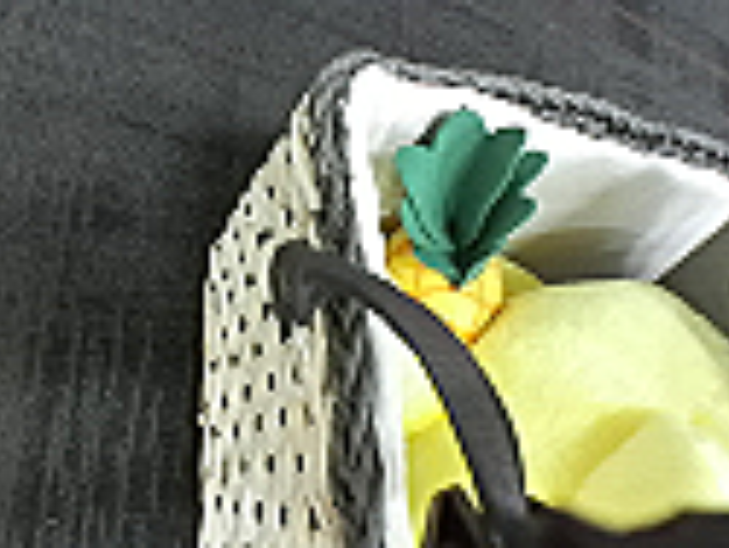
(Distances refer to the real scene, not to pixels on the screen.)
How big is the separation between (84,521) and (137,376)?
0.085m

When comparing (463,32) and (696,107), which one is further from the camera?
(696,107)

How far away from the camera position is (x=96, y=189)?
324 mm

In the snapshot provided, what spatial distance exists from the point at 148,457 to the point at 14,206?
0.165 m

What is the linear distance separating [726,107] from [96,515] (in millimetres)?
894

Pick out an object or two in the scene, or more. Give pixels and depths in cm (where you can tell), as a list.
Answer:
- basket [277, 422]
- toy pineapple [481, 247]
- dark handle [451, 364]
- floor [43, 294]: 30.3 cm

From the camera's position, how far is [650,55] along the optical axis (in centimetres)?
66.0

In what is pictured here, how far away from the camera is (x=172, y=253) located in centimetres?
34.1

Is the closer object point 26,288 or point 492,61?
point 26,288

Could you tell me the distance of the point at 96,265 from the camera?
31.8cm

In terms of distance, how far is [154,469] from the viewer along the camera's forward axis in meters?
0.318

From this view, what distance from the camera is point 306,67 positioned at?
0.409 metres

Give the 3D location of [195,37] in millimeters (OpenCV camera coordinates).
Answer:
(-117, -163, 368)

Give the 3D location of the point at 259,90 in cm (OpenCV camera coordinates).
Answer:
(-7.6, -13.4, 38.7)

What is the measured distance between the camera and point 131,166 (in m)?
0.336

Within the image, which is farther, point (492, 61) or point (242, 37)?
point (492, 61)

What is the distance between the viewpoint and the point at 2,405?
0.939 ft

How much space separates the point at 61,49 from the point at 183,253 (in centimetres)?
14.2
